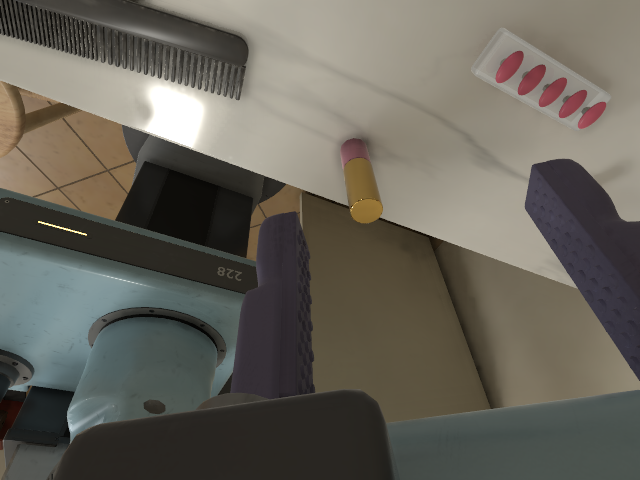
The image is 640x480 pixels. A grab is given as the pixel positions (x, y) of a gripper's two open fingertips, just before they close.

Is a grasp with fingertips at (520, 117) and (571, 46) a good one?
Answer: Yes

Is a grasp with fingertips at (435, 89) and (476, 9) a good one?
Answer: No

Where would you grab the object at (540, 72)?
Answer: [[512, 115], [572, 44]]

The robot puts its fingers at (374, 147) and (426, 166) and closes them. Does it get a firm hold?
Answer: No

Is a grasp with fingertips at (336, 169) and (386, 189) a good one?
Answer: Yes

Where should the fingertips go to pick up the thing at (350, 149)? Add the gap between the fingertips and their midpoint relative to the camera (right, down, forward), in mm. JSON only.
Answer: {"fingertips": [[329, 189], [392, 174]], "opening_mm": 44, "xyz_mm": [28, -39, 270]}

